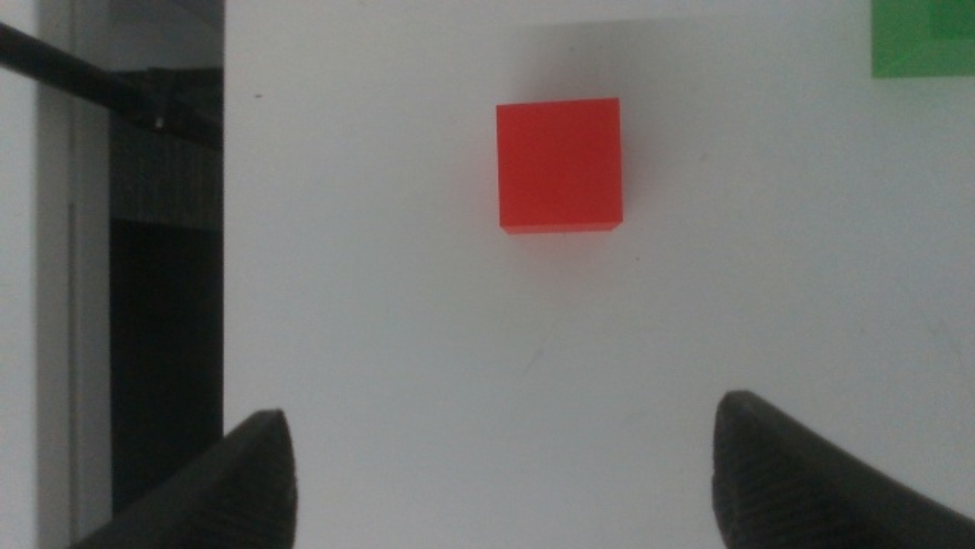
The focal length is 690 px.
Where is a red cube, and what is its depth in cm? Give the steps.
Pixel: (562, 165)
Edge pixels: (497, 168), (621, 164)
Size in pixels = √((621 - 497)² + (168 - 164)²) = 124 px
Physical size ≈ 4.9 cm
Depth = focal length · physical size / size in pixels = 690 · 4.9 / 124 = 27.3 cm
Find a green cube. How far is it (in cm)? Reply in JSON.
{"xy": [922, 38], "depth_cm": 27.2}
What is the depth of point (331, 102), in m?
0.341
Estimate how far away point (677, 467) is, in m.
0.318
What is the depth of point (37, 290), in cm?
34.6
